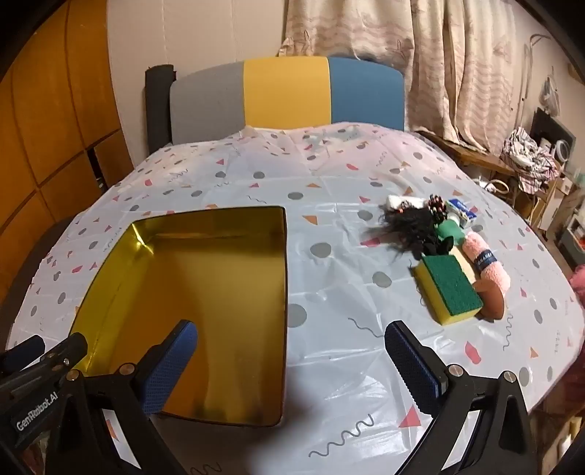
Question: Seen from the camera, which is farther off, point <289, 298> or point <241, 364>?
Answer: Looks like point <289, 298>.

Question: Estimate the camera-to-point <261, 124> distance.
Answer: About 869 mm.

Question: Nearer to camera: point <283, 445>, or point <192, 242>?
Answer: Point <283, 445>.

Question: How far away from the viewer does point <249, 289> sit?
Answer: Approximately 283 mm.

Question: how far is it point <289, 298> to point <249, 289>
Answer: Roughly 53 mm in a straight line.

